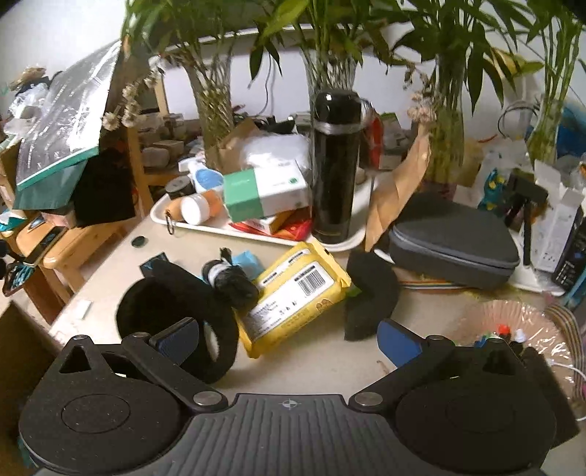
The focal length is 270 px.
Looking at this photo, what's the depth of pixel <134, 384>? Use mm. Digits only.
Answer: 52
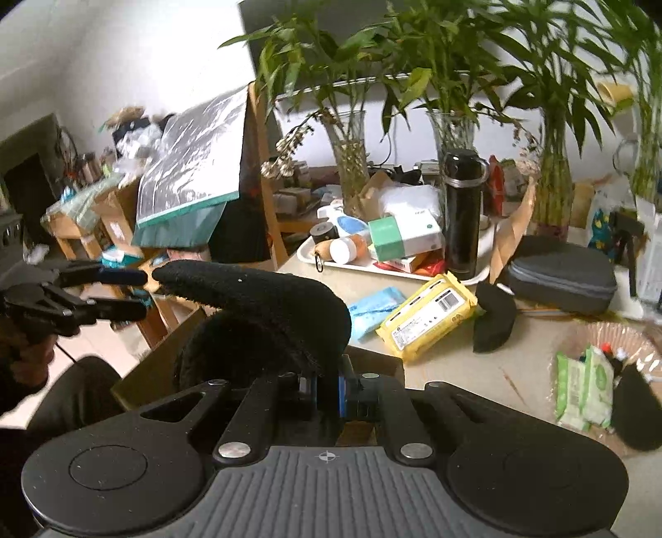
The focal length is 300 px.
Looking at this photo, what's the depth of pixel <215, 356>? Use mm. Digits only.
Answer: 121
